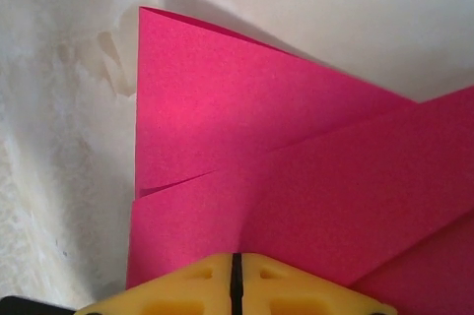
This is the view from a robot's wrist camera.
| jaws-to-paper at pixel (x=351, y=205) translation | 2.0 cm to the right, 2.9 cm up, 1.2 cm back |
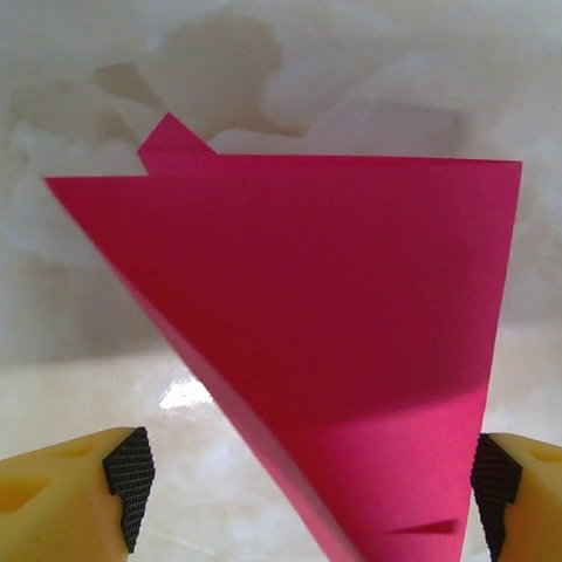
| jaws-to-pink paper plane translation | 0.3 cm to the right, 2.2 cm up, 3.1 cm forward |
